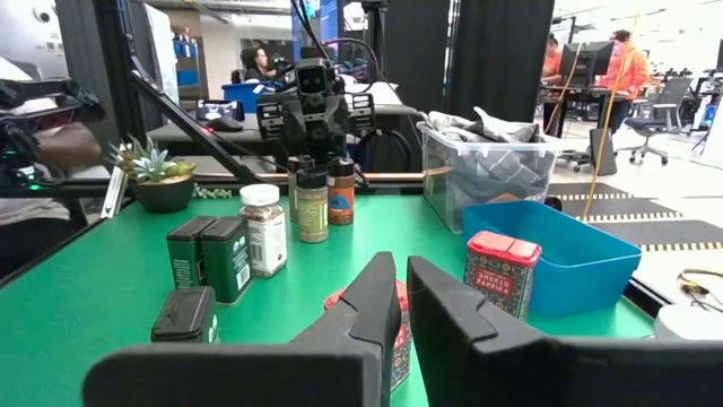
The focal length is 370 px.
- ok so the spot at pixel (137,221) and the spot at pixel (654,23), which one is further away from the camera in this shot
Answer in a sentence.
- The spot at pixel (654,23), it's more distant.
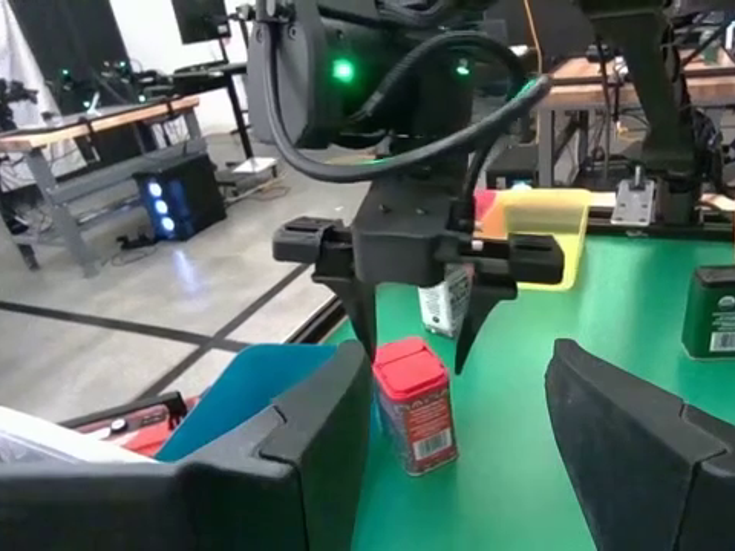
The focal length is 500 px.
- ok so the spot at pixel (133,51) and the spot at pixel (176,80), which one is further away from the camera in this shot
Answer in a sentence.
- The spot at pixel (133,51), it's more distant.
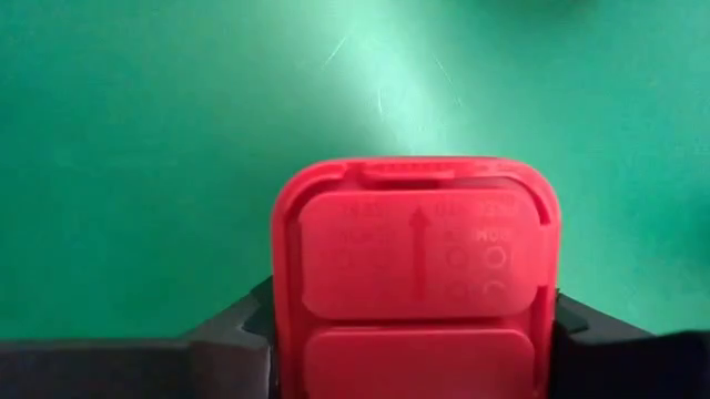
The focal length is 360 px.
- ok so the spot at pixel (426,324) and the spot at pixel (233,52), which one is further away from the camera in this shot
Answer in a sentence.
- The spot at pixel (233,52), it's more distant.
